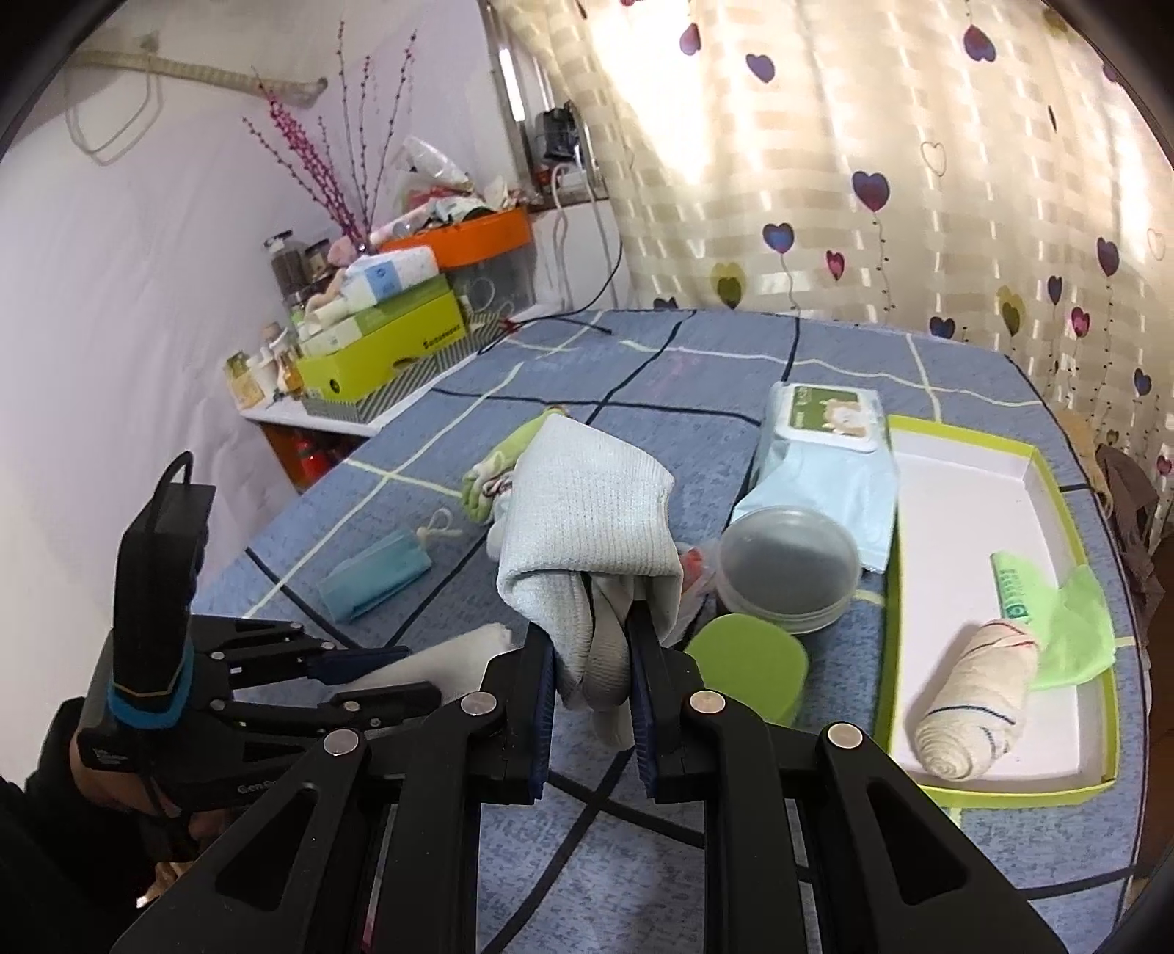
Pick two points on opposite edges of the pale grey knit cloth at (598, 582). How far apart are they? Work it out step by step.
Actual size ≈ 4.7 cm
Edges: (500, 565), (679, 596)
Apparent size = sqrt((679 - 500)^2 + (596 - 565)^2) = 182 px
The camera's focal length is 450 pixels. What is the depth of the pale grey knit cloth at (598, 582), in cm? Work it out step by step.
Distance = focal length * actual size / apparent size = 450 * 4.7 / 182 = 11.6 cm
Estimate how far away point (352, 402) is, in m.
0.555
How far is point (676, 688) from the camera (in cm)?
8.5
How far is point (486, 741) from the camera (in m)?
0.073
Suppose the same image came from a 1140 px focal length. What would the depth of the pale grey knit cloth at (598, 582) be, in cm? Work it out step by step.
Distance = focal length * actual size / apparent size = 1140 * 4.7 / 182 = 29.4 cm
